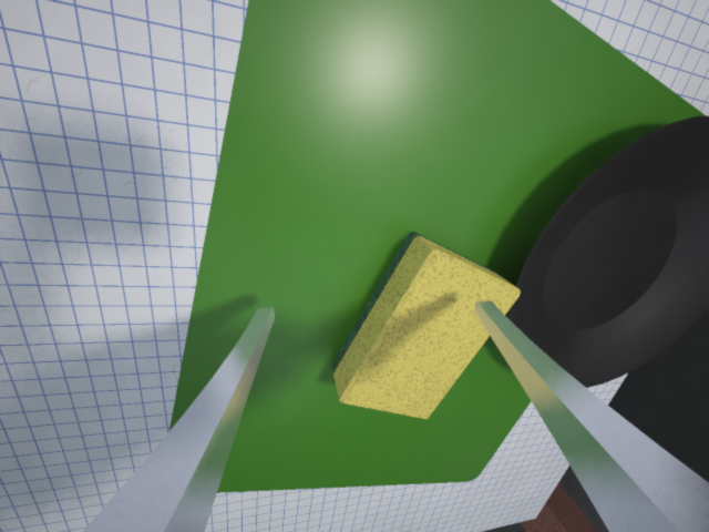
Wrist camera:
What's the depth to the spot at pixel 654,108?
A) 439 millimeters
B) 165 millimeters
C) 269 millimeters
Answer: B)
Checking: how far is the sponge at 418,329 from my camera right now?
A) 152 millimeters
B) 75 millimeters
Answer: A)
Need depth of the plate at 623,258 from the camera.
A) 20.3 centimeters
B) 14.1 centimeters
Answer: A)
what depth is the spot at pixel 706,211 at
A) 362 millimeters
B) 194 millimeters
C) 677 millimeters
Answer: B)
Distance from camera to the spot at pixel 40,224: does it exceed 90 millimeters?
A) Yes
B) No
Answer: A)
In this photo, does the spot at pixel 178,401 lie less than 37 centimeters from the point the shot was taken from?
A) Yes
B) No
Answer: A)
